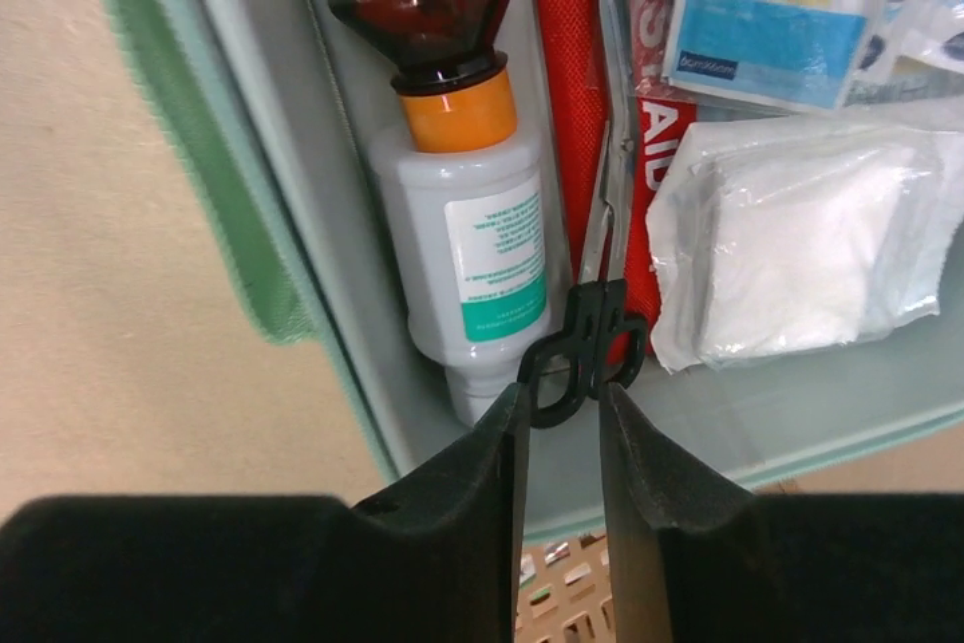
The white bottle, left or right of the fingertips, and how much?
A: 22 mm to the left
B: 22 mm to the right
A

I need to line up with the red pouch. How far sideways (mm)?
1 mm to the right

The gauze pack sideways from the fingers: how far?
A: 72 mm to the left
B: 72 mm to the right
B

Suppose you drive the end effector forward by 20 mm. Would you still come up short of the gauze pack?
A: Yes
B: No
A

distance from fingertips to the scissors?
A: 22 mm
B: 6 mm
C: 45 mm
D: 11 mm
C

